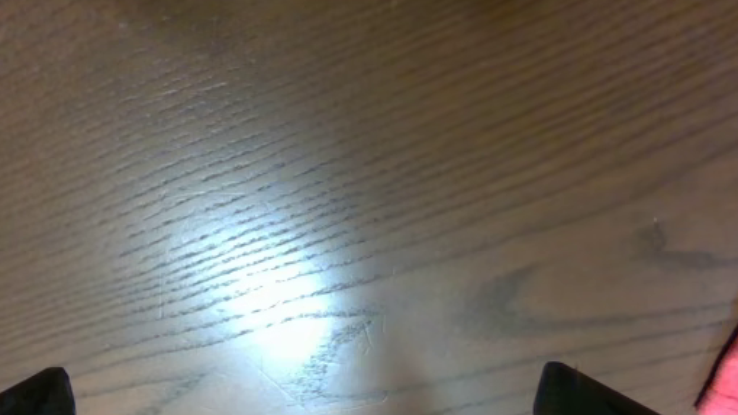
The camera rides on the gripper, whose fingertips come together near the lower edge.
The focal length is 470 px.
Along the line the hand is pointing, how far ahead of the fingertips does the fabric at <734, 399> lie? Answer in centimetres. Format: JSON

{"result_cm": 11.2}

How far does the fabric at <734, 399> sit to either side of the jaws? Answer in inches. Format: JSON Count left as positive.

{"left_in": -8.8}

